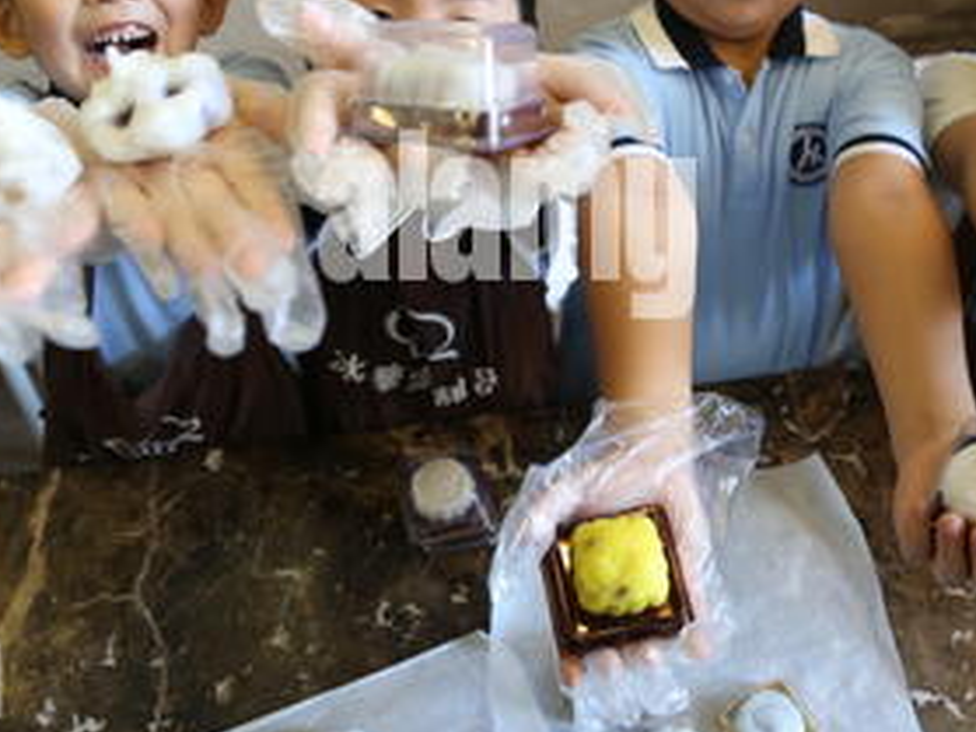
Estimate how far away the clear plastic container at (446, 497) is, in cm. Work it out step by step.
Edge pixels: (451, 454), (451, 550)
Real size ≈ 7.0 cm
Size in the image = 550 - 454 = 96 px
Focal length ≈ 850 px
Depth = focal length · real size / size in the image = 850 · 7.0 / 96 = 62.0 cm
